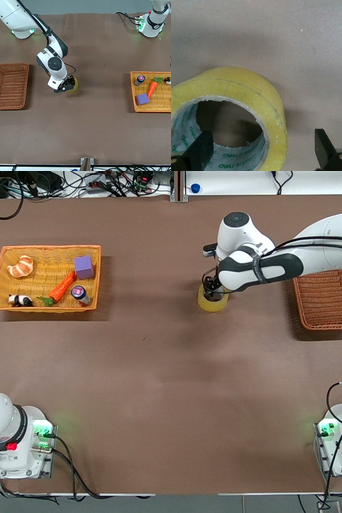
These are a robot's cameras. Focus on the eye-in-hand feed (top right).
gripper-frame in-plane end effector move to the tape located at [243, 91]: left: 1.3 centimetres and up: 4.7 centimetres
